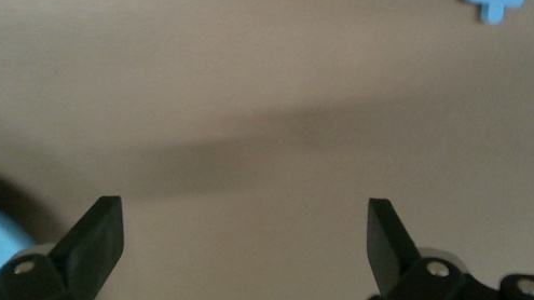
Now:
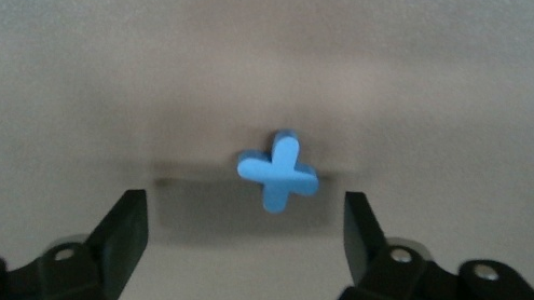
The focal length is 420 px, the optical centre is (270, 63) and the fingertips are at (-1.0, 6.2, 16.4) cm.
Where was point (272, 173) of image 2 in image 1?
out of view
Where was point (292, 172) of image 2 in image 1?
out of view
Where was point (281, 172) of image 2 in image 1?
out of view
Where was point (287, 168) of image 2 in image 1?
out of view
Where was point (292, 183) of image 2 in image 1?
[506, 0]
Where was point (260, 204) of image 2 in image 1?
[481, 20]
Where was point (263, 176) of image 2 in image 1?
out of view
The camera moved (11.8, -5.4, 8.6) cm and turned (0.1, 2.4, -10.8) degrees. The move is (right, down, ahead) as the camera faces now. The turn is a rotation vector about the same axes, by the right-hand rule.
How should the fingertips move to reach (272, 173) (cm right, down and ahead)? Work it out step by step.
In image 1: out of view, so can't triangulate
Estimated depth ≈ 15.0 cm
Right of the camera = (x − centre x) × depth ÷ focal length = (272 − 270) × 15.0 ÷ 420 = 0.1 cm
Down from the camera = (y − centre y) × depth ÷ focal length = (173 − 63) × 15.0 ÷ 420 = 3.9 cm
Offset = (right, down, depth) − fingertips = (0.1, 3.9, 15.0) − (-1.0, 6.2, 16.4) = (1.1, -2.3, -1.4) cm
Between the fingers? no
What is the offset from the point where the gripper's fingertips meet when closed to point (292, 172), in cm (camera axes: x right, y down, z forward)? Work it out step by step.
In image 1: out of view, so can't triangulate
Estimated depth ≈ 15.0 cm
Right of the camera = (x − centre x) × depth ÷ focal length = (292 − 270) × 15.0 ÷ 420 = 0.8 cm
Down from the camera = (y − centre y) × depth ÷ focal length = (172 − 63) × 15.0 ÷ 420 = 3.9 cm
Offset = (right, down, depth) − fingertips = (0.8, 3.9, 15.0) − (-1.0, 6.2, 16.4) = (1.8, -2.3, -1.4) cm
Between the fingers? no
